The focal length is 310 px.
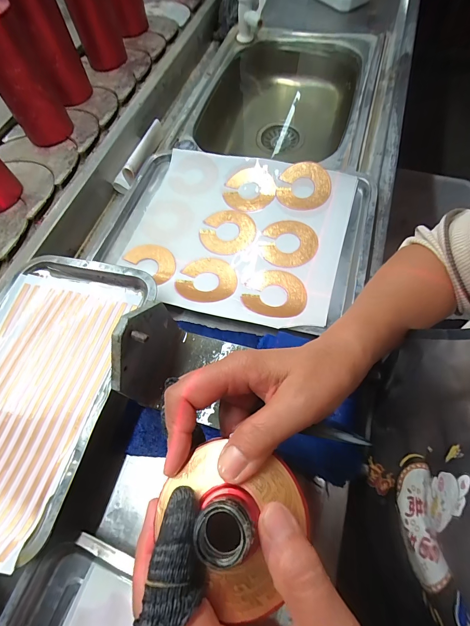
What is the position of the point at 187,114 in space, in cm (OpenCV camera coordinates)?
(-9.3, -39.0, 62.0)

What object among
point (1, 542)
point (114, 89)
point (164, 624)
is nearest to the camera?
point (164, 624)

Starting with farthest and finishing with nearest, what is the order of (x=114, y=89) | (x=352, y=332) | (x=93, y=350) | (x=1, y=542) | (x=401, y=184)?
1. (x=401, y=184)
2. (x=114, y=89)
3. (x=93, y=350)
4. (x=1, y=542)
5. (x=352, y=332)

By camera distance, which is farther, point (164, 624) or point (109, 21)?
point (109, 21)

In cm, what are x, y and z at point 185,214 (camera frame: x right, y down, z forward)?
(-8.1, -15.9, 50.8)

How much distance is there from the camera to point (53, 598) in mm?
295

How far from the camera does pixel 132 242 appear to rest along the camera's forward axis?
484 mm

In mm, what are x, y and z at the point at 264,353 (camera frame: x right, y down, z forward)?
(19, 26, 198)

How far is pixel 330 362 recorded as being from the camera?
19.6 cm

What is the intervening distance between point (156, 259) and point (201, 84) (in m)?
0.46

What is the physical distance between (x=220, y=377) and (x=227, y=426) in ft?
0.17

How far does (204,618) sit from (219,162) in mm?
553

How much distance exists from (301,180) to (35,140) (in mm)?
491

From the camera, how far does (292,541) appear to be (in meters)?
0.14

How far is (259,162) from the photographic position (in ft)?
1.67

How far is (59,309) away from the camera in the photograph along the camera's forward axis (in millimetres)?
386

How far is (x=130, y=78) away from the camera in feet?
2.16

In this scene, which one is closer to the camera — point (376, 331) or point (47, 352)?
point (376, 331)

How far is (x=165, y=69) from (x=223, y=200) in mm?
364

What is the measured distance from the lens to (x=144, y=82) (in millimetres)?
644

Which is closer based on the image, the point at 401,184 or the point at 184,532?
the point at 184,532

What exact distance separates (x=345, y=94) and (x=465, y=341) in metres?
0.67

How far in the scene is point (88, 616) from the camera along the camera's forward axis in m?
0.29
